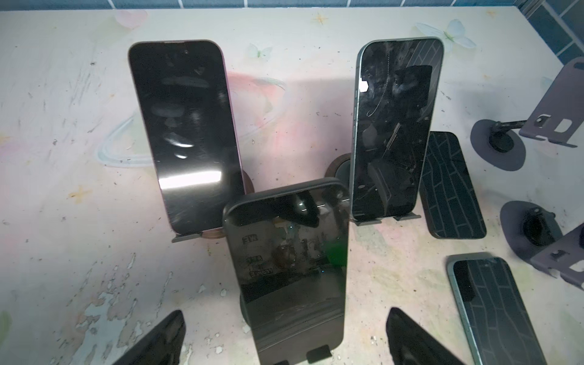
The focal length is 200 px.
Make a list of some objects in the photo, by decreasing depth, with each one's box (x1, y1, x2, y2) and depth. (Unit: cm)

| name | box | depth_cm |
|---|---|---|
| gray metal phone stand | [325, 153, 421, 226] | 26.8 |
| black smartphone | [419, 131, 486, 239] | 26.5 |
| black smartphone | [447, 255, 546, 365] | 21.9 |
| black smartphone | [350, 38, 443, 222] | 16.6 |
| black smartphone | [129, 40, 244, 235] | 16.6 |
| black smartphone | [223, 178, 349, 365] | 11.6 |

